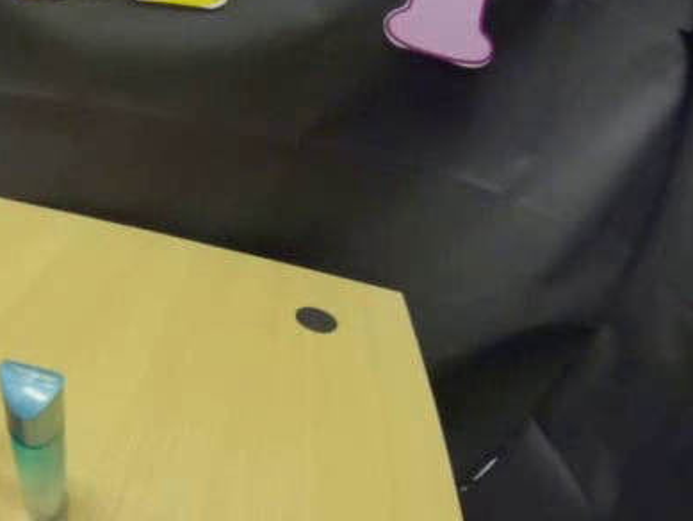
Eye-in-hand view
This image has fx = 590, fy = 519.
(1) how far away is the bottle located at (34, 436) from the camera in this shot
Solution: About 0.245 metres
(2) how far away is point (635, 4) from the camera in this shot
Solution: About 0.697 metres
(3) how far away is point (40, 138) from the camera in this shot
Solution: About 0.723 metres
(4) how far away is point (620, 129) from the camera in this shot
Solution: About 0.763 metres
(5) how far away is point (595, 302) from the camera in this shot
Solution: About 0.874 metres
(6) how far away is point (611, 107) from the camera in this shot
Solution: About 0.753 metres
